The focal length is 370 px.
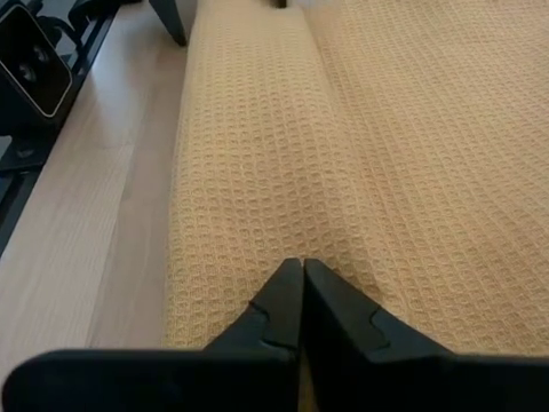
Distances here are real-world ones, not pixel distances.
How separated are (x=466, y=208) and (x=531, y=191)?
0.074 feet

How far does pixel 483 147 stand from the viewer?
0.145 meters

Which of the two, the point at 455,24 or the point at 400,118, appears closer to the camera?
the point at 400,118

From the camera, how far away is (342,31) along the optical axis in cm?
21.0

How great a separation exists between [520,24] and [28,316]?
0.865 ft

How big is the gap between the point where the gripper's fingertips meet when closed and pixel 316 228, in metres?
0.015

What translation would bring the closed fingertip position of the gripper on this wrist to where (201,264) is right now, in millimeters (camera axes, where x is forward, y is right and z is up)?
(2, -31, 1)

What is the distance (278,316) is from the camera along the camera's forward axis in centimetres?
6.8

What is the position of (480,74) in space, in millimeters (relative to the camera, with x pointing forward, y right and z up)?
(174, 97, 62)

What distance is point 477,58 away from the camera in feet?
0.598

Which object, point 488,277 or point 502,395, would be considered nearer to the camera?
point 502,395

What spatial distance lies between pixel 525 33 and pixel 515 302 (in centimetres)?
15.7

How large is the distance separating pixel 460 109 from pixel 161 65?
16.6cm

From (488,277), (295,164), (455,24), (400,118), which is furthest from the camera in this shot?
(455,24)

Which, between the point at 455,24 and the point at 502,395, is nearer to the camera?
the point at 502,395

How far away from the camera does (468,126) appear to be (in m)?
0.153

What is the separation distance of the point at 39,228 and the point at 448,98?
0.184 meters

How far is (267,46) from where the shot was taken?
0.187 meters

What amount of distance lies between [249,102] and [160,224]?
0.203 feet

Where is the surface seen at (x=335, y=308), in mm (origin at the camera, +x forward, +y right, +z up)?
(73, 12, -20)

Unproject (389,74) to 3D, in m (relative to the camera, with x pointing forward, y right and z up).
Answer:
(0.182, 0.056, 0.064)

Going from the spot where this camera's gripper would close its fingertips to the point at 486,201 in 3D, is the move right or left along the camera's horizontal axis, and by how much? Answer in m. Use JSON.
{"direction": "right", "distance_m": 0.065}

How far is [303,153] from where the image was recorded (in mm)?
133

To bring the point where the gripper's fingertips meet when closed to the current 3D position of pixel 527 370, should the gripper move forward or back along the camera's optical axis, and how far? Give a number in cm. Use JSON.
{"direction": "back", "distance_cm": 7.4}

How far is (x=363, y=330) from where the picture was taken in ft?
0.211

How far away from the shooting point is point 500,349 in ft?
0.319

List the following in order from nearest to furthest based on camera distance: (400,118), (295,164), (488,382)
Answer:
(488,382) < (295,164) < (400,118)
